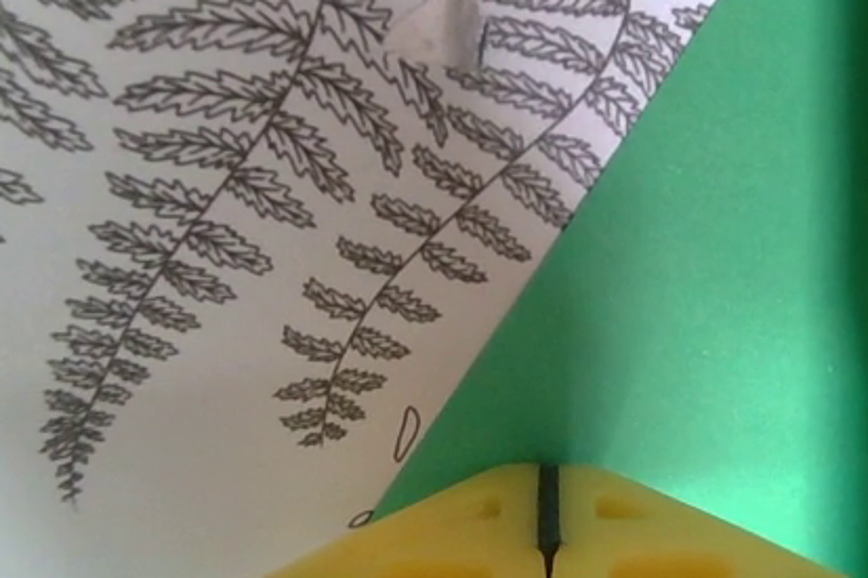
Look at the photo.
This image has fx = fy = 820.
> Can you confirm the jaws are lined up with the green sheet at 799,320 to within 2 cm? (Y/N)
N
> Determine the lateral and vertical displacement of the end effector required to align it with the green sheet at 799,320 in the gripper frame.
right: 2.8 cm, up: 2.1 cm
